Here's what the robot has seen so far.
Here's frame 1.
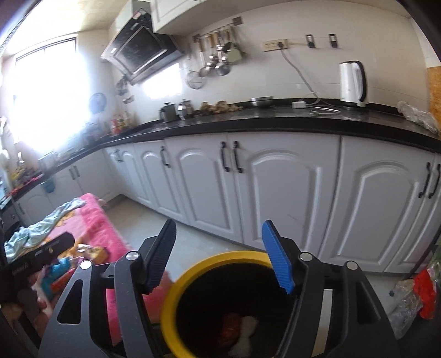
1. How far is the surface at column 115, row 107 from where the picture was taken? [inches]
77.4 inches
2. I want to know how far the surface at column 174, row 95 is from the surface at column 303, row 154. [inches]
51.8 inches
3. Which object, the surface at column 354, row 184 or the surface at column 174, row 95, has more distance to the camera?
The surface at column 174, row 95
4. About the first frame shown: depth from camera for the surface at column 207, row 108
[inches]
42.0 inches
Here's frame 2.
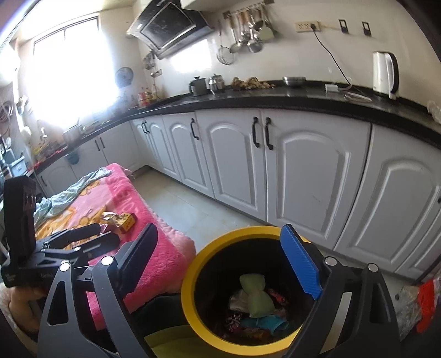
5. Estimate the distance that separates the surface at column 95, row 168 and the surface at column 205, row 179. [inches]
51.5 inches
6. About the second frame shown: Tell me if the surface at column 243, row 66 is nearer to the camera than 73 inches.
Yes
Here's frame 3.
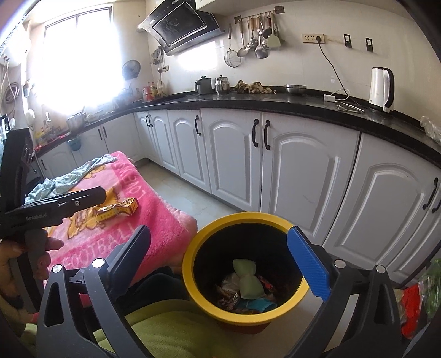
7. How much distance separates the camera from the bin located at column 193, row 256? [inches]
13.2 inches
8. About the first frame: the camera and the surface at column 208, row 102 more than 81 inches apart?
No
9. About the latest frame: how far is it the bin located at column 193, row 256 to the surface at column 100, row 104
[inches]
93.2 inches
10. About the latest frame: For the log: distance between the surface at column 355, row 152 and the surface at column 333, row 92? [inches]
23.5 inches
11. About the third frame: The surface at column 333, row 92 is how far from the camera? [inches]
29.4 inches
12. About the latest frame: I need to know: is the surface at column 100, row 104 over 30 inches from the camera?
Yes
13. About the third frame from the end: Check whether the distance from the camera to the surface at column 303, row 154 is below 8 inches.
No
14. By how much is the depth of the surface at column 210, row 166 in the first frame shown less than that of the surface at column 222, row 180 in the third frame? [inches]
12.0 inches
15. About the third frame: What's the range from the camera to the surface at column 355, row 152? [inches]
16.5 inches
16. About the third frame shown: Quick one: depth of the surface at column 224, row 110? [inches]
30.0 inches
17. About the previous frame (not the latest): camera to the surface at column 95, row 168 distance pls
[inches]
57.7 inches
